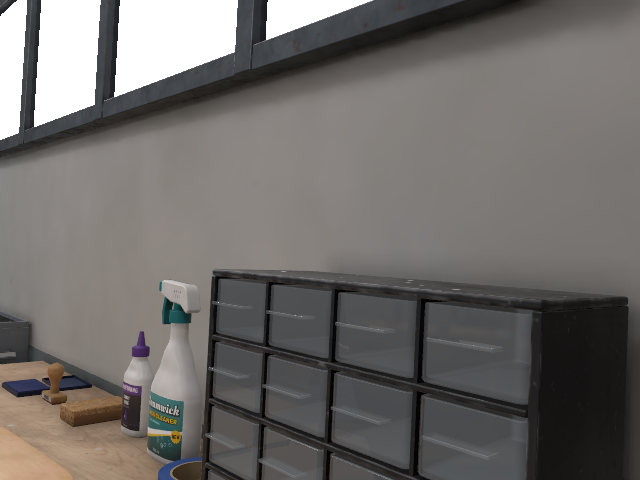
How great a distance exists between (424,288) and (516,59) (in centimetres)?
30.1

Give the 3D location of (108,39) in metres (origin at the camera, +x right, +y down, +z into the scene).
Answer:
(-0.472, -0.447, 1.302)

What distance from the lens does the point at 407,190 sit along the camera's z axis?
0.710 m

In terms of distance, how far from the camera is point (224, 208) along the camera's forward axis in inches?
39.15

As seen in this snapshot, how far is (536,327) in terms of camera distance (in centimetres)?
39.1

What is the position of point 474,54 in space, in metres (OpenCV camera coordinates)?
(0.173, -0.207, 0.652)

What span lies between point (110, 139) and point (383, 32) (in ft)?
2.762

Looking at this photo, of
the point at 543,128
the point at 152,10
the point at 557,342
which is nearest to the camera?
the point at 557,342

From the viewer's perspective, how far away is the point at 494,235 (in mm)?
622

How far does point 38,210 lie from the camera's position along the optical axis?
5.517ft

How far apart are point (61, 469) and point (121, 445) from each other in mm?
144

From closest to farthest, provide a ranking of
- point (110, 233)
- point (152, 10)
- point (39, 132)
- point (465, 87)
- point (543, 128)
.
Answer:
point (543, 128) → point (465, 87) → point (152, 10) → point (110, 233) → point (39, 132)

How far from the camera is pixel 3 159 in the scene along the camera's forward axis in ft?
6.445

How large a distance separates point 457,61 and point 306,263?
0.341 metres

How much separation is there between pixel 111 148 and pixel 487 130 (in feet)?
3.185

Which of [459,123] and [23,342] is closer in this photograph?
[459,123]

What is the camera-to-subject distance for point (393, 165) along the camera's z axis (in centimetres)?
72.9

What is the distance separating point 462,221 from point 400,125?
15.3 cm

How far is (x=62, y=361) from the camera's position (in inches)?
58.27

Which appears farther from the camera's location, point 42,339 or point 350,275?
point 42,339

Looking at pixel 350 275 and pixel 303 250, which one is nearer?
pixel 350 275

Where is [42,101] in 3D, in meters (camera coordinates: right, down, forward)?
(-0.794, -0.396, 1.670)

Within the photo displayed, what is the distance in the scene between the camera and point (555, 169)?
57.8cm
